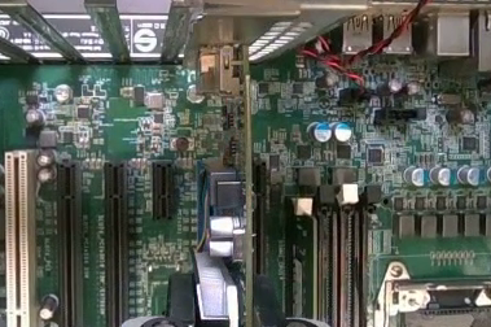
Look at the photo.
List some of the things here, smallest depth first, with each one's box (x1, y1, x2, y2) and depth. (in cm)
1. black PCIe slot: [57, 161, 83, 327]; 21.7 cm
2. black PCIe slot: [152, 161, 175, 219]; 22.0 cm
3. blue capacitor: [308, 122, 333, 143]; 22.3 cm
4. blue capacitor: [333, 122, 352, 143]; 22.4 cm
5. black PCIe slot: [253, 161, 267, 274]; 22.8 cm

